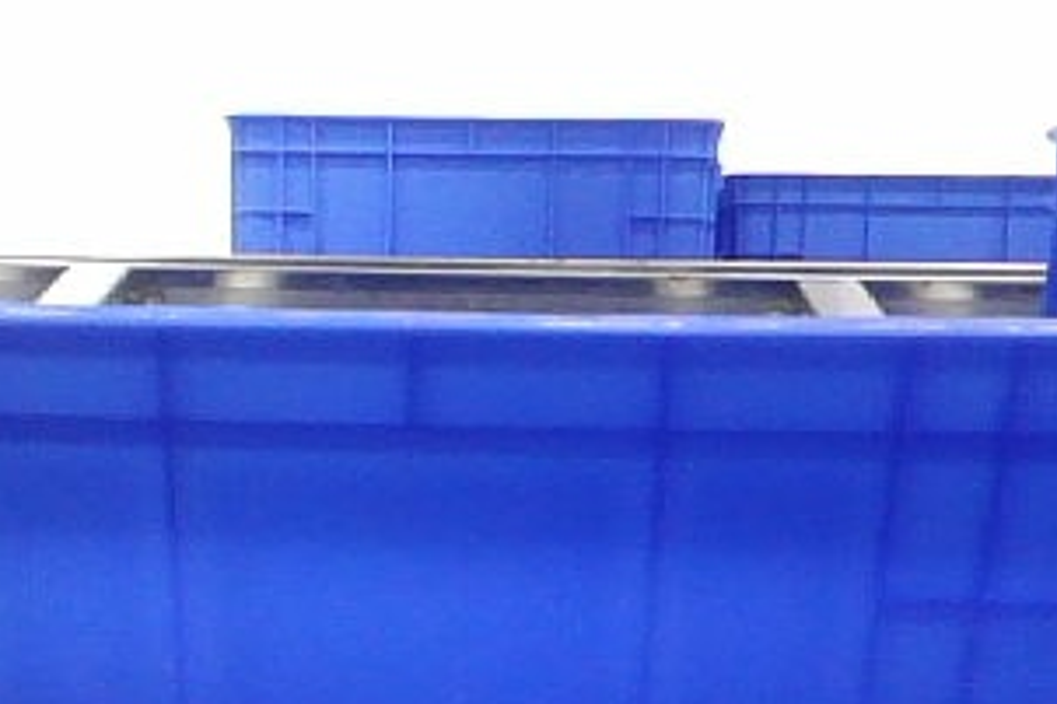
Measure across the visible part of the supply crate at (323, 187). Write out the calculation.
Physical size ≈ 41.7 cm
Opposite edges: (235, 185), (715, 190)
Apparent size = √((715 − 235)² + (190 − 185)²) = 480 px
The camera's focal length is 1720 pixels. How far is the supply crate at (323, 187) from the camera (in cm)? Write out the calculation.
Depth = focal length × physical size / apparent size = 1720 × 41.7 / 480 = 149.4 cm
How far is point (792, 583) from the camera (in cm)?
49.3
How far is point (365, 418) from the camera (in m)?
0.48
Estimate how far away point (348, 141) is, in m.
1.51
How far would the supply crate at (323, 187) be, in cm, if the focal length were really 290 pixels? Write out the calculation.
Depth = focal length × physical size / apparent size = 290 × 41.7 / 480 = 25.2 cm
